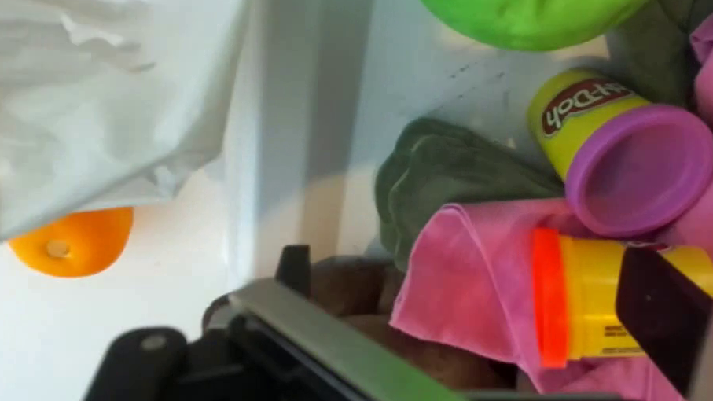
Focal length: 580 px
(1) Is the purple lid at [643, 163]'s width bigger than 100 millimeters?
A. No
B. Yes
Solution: A. No
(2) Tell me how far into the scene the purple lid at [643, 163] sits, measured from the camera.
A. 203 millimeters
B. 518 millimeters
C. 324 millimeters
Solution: A. 203 millimeters
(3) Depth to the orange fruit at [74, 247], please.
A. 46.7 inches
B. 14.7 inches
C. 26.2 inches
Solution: B. 14.7 inches
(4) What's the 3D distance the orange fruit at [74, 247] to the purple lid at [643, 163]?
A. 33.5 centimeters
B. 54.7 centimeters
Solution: A. 33.5 centimeters
